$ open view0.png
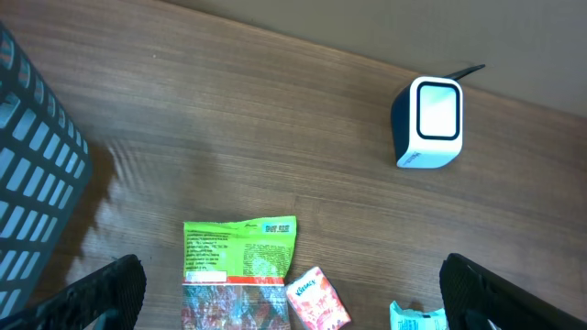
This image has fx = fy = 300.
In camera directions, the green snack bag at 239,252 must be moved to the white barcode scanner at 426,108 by 25.8cm to the right, 18.9cm up and 6.6cm forward.
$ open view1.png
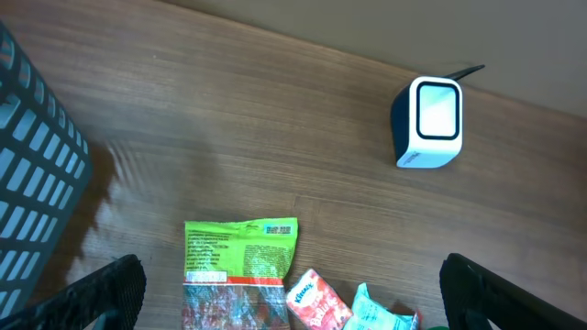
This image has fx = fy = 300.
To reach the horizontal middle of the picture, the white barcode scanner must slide left.
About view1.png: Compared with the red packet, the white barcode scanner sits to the right in the photo.
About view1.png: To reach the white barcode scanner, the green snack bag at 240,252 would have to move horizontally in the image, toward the right.
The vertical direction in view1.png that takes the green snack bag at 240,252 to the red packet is down.
